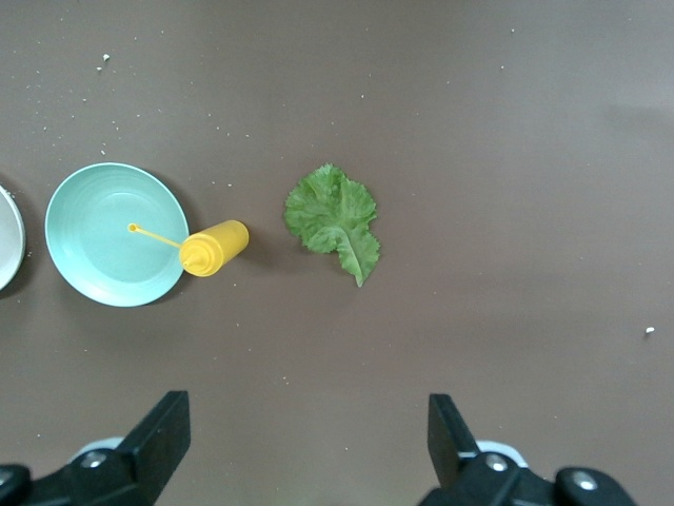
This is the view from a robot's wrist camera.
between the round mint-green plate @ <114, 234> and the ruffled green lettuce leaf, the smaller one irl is the ruffled green lettuce leaf.
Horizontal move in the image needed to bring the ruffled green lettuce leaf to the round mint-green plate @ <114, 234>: left.
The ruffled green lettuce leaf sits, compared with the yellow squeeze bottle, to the right in the photo.
